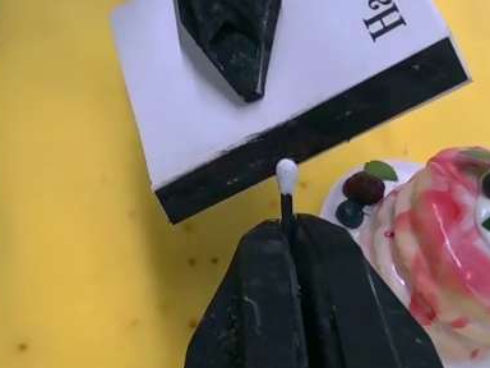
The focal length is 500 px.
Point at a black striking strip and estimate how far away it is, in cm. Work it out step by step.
Location: (433, 70)
Edges: (162, 206), (458, 58)
Size in pixels = sqrt((458 - 162)^2 + (206 - 58)^2) = 331 px
True size: about 8.2 cm
Depth = focal length * true size / size in pixels = 500 * 8.2 / 331 = 12.4 cm
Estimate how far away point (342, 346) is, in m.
0.06
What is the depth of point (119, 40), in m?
0.15
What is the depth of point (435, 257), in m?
0.20
